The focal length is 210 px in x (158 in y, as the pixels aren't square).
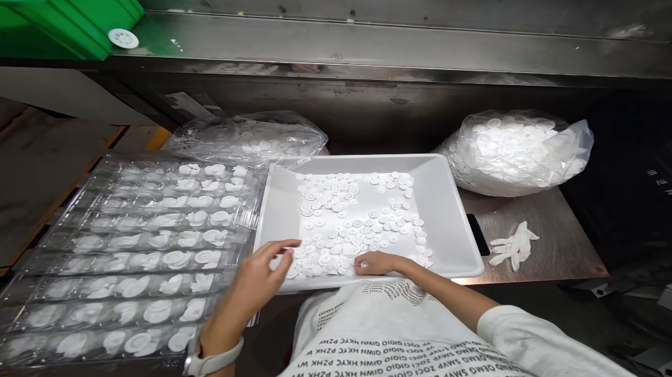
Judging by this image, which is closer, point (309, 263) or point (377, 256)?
point (377, 256)

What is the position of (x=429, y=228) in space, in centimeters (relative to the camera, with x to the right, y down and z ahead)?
(24.5, 14.1, 51.0)

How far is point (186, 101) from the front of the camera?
559 millimetres

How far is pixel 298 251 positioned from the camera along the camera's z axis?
52.4 centimetres

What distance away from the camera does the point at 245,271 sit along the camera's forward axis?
0.29 metres

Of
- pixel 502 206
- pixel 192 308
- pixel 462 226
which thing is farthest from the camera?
pixel 502 206

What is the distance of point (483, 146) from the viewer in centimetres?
39.1

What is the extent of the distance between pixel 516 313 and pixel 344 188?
0.48 metres

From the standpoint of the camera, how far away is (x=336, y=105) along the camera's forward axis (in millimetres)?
555

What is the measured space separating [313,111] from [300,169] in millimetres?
220

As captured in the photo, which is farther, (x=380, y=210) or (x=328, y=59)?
(x=380, y=210)

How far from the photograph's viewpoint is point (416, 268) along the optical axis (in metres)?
0.35

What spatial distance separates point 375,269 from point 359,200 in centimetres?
25.3

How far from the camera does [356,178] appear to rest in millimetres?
613

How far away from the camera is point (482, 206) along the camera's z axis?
1.794 ft

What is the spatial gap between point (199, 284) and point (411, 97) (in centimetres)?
67.5

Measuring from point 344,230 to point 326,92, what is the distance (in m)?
0.45

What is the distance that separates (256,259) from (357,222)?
303 mm

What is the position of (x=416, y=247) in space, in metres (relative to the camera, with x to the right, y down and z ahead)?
(0.208, 0.203, 0.504)

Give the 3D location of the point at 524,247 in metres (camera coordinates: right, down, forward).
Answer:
(0.502, 0.210, 0.470)

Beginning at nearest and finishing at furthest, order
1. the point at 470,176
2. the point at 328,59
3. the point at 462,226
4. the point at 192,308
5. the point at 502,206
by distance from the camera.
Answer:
the point at 328,59 → the point at 192,308 → the point at 462,226 → the point at 470,176 → the point at 502,206

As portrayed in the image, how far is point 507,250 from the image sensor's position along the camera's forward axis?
47.5cm

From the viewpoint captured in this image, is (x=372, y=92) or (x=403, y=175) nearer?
(x=372, y=92)
